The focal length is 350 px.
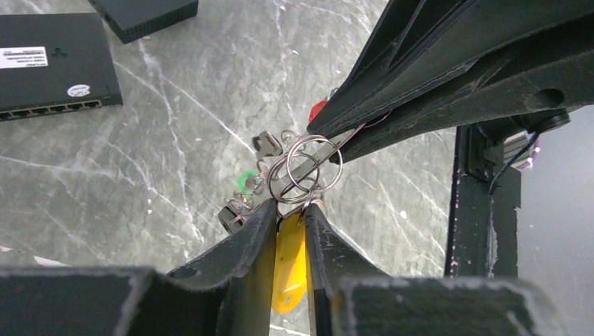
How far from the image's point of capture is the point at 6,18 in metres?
0.34

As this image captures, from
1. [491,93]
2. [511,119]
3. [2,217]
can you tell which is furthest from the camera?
[511,119]

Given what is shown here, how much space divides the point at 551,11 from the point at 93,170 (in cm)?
37.3

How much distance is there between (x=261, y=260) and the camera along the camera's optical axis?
9.3cm

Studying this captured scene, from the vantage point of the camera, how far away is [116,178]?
1.147ft

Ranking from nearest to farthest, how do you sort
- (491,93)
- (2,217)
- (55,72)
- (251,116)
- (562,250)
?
(491,93) < (2,217) < (55,72) < (251,116) < (562,250)

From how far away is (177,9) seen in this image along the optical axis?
0.41m

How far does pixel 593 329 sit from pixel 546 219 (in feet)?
0.55

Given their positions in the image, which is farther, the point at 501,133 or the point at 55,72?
the point at 501,133

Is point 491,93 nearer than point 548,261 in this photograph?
Yes

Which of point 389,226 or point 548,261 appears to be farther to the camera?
point 548,261

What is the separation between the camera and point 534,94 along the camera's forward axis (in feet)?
0.33

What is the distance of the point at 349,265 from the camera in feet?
0.26

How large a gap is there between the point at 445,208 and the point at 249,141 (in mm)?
287

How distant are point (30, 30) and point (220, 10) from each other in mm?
210

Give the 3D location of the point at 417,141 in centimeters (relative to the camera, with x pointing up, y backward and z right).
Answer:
(3.8, -50.2, 17.6)

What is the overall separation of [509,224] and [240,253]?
53.9cm

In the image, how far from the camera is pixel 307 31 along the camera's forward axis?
0.50 metres

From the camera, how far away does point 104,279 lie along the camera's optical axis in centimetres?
3.5

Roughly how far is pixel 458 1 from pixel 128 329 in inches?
5.58

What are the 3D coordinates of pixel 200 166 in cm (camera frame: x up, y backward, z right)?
(0.1, -38.2, -10.5)

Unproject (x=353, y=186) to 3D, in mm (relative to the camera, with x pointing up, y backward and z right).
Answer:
(-23, -441, 73)

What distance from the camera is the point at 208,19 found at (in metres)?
0.45
